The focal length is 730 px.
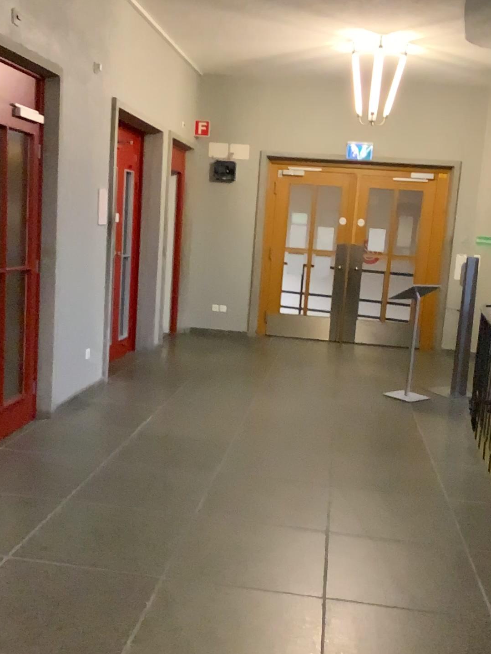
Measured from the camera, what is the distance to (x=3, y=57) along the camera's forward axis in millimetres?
4342

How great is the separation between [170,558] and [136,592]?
1.10ft

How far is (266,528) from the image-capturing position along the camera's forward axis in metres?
3.63

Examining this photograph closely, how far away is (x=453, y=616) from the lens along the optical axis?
291cm

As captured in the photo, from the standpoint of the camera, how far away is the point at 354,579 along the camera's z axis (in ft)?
10.4

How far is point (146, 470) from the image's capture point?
4322 mm

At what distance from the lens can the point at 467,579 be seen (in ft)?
10.6

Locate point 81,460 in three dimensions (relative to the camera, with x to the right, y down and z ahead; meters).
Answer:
(-0.98, 0.80, 4.42)

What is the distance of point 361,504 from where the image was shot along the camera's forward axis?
4.03 metres

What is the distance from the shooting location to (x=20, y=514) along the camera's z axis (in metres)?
3.60

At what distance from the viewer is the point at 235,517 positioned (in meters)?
3.73

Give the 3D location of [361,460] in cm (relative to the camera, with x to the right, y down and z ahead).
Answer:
(76, 87, 477)

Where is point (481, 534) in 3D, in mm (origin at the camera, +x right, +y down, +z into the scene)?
(1207, 1065, 3725)
